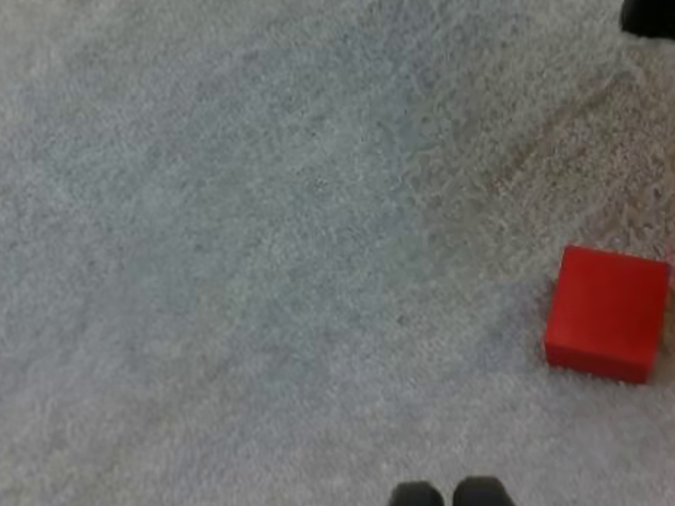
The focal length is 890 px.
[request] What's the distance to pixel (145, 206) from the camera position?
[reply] 0.423m
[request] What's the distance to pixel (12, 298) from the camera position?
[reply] 0.425m
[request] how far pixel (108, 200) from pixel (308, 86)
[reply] 0.108m
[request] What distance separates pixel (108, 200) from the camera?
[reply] 0.429m
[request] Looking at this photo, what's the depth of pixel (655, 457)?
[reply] 0.332m
